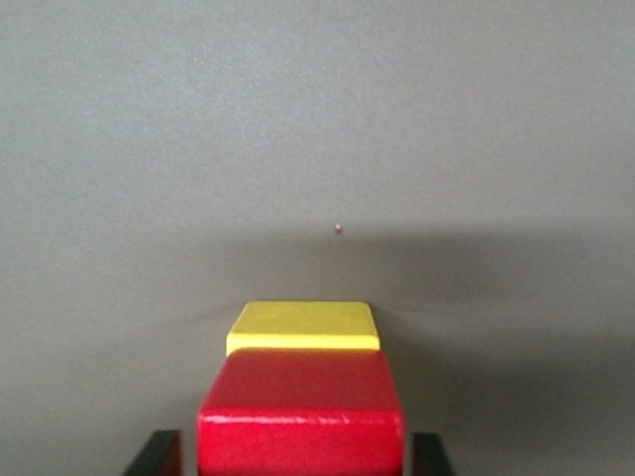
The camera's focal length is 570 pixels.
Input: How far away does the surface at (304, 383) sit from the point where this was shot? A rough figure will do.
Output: 0.15 metres
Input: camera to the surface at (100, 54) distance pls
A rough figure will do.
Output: 0.21 metres
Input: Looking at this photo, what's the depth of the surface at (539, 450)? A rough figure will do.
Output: 0.23 metres
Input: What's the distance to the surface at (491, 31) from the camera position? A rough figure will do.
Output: 0.21 metres
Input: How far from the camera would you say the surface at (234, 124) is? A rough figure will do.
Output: 0.21 metres
